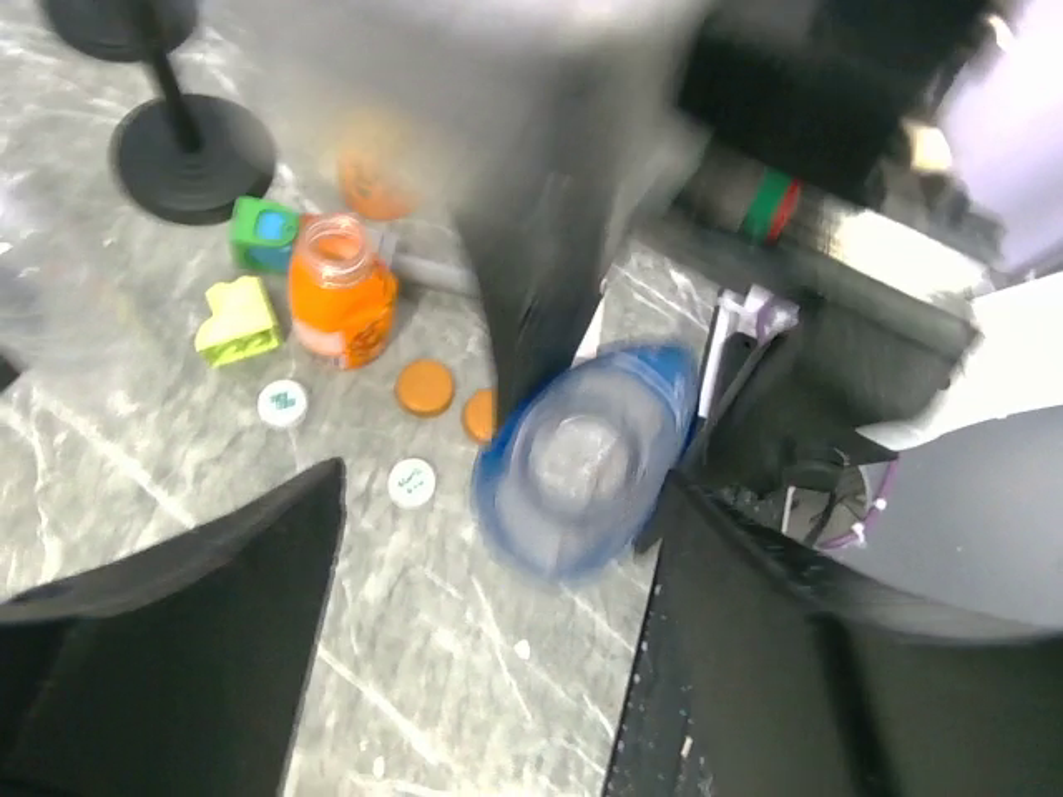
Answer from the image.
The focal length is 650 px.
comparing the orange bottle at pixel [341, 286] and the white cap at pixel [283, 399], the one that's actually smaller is the white cap.
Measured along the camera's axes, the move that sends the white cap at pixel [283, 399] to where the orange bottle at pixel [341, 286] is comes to 0.053 meters to the right, 0.064 meters up and 0.054 meters back.
